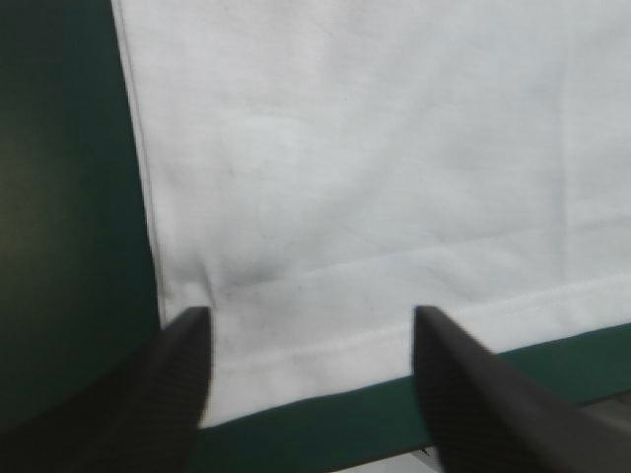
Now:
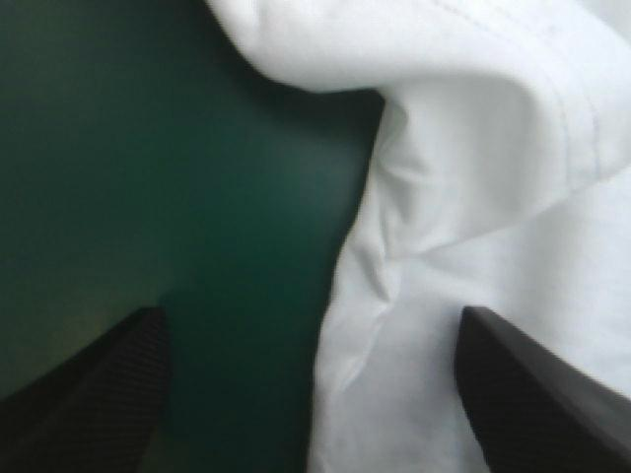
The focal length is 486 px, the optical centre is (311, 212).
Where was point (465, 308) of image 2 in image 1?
on the gripper
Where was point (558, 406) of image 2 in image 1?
on the gripper
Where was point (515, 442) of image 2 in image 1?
on the gripper
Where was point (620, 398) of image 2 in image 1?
on the gripper
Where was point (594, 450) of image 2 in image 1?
on the gripper
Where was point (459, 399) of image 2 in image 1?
on the gripper
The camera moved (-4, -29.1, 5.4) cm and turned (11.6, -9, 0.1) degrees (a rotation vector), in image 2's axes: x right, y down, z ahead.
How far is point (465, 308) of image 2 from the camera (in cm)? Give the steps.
Same point in image 1: it moves with the camera, so can't triangulate
Depth by eye ≈ 11.5 cm
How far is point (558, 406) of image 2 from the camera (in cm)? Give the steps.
Same point in image 1: it moves with the camera, so can't triangulate
Depth by eye ≈ 7.6 cm
